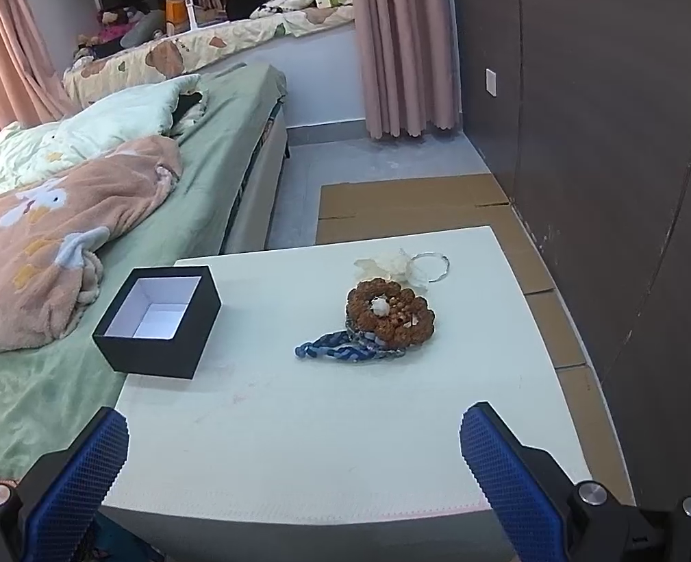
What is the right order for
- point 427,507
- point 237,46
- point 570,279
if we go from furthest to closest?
point 237,46, point 570,279, point 427,507

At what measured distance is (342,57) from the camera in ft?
5.689

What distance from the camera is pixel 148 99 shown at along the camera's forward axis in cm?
101.4

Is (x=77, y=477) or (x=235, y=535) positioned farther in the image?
(x=235, y=535)

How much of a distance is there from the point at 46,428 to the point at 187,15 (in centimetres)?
199.4

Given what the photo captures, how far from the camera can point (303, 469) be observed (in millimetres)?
328

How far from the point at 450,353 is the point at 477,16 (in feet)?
4.805

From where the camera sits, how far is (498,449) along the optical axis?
0.293 feet

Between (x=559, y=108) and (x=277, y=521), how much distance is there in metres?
1.068

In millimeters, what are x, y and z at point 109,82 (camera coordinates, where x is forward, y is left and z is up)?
(1712, 1156, 1018)

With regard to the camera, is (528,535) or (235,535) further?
(235,535)

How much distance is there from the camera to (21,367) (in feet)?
1.451

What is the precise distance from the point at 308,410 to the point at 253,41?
5.890 ft

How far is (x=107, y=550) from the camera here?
0.374m

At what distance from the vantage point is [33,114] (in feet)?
5.531

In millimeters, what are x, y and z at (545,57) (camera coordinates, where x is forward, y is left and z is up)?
(913, -547, 584)

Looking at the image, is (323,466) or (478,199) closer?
(323,466)

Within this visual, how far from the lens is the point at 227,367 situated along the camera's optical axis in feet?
1.388

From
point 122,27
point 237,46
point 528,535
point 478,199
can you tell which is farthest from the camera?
point 122,27

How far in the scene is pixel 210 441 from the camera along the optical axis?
35.4 cm

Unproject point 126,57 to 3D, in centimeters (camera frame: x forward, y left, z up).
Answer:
(165.7, 104.3, 111.9)

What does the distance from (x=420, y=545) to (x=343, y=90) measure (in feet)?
6.166

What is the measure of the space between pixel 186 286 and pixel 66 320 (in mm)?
197
